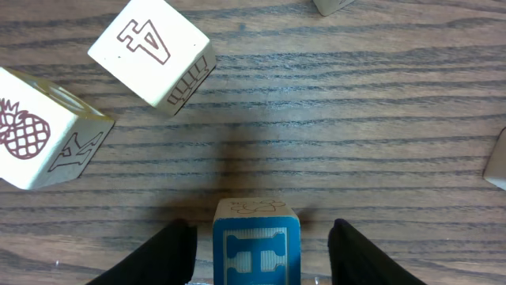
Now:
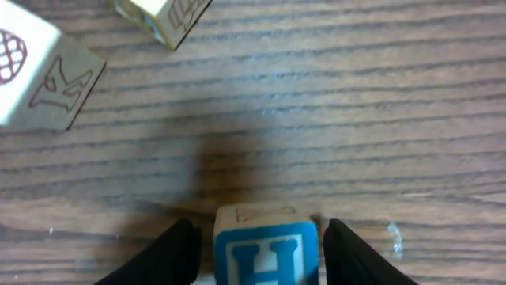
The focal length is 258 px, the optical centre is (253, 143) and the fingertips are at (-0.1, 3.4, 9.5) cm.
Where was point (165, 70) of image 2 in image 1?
[165, 130]
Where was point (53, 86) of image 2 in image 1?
[68, 153]
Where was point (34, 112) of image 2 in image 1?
[51, 173]
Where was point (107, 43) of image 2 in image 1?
[118, 104]
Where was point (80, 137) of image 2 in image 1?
[88, 184]
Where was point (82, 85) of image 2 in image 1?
[93, 143]
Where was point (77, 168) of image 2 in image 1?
[83, 210]
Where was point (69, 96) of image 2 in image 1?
[81, 154]
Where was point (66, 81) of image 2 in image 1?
[80, 146]
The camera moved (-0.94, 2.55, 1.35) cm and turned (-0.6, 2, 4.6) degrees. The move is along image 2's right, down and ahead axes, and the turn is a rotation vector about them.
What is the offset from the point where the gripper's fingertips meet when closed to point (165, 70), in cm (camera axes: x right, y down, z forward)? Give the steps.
Match in image 1: (165, 130)
Lens distortion: small
Corrected for the turn = (165, 130) rotated by (0.6, -2, -4.6) degrees = (154, 135)
Parallax in y = 135 - 70 = 65 px
Pixels from centre = 135 - 143 = -8 px
Depth = (focal length * move down - pixels from centre * move ahead) / parallax = (258 * 2.55 - (-8) * 1.35) / 65 = (657.9 - (-10.8)) / 65 = 668.7 / 65 = 10.3 cm
Right of the camera = (x - centre x) * depth / focal length = (165 - 253) * 10.3 / 258 = -3.5 cm
Down from the camera = (y - centre y) * depth / focal length = (70 - 143) * 10.3 / 258 = -2.9 cm
Offset = (right, down, depth) - fingertips = (-3.5, -2.9, 10.3) - (-0.1, 3.4, 9.5) = (-3.4, -6.3, 0.8) cm
Between the fingers? no
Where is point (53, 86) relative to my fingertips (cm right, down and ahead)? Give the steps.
Match in image 1: (68, 153)
Lens distortion: small
Corrected for the turn = (68, 153) rotated by (0.6, -2, -4.6) degrees = (55, 166)
Parallax in y = 166 - 86 = 80 px
Pixels from centre = 166 - 143 = 23 px
Depth = (focal length * move down - pixels from centre * move ahead) / parallax = (258 * 2.55 - 23 * 1.35) / 80 = (657.9 - 31.05) / 80 = 626.85 / 80 = 7.8 cm
Right of the camera = (x - centre x) * depth / focal length = (53 - 253) * 7.8 / 258 = -6.0 cm
Down from the camera = (y - centre y) * depth / focal length = (86 - 143) * 7.8 / 258 = -1.7 cm
Offset = (right, down, depth) - fingertips = (-6.0, -1.7, 7.8) - (-0.1, 3.4, 9.5) = (-5.9, -5.1, -1.7) cm
Between the fingers? no
